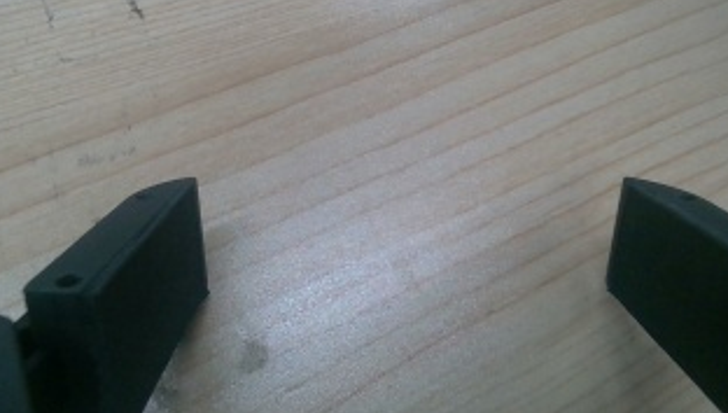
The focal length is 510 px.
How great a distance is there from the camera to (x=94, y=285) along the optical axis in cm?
6.2

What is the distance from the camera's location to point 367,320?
118 mm

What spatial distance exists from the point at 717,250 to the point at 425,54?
9.5 centimetres

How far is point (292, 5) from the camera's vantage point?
0.502 feet

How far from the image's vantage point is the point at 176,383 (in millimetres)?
110

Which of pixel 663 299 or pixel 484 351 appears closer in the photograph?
pixel 663 299

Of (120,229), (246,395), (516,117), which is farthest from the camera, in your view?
(516,117)

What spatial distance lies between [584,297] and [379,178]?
0.190 ft

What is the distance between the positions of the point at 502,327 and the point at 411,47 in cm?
8.3

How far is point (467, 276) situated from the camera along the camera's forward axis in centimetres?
12.4

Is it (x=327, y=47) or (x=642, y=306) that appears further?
(x=327, y=47)

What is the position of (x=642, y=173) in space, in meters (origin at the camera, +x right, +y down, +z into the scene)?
(0.076, -0.009, 0.139)

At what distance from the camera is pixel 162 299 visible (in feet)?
0.256

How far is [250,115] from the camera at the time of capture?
137 millimetres

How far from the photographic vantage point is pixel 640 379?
0.386 feet

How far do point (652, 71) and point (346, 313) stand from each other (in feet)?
0.382

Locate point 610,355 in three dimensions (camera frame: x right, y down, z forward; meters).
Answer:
(0.057, 0.034, 0.119)

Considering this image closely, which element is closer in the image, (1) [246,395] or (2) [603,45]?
(1) [246,395]

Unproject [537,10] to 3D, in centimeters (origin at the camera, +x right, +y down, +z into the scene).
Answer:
(5.5, -6.2, 15.7)

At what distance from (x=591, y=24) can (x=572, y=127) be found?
39mm

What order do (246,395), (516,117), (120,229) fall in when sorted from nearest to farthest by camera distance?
(120,229), (246,395), (516,117)

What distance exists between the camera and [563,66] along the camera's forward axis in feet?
0.490
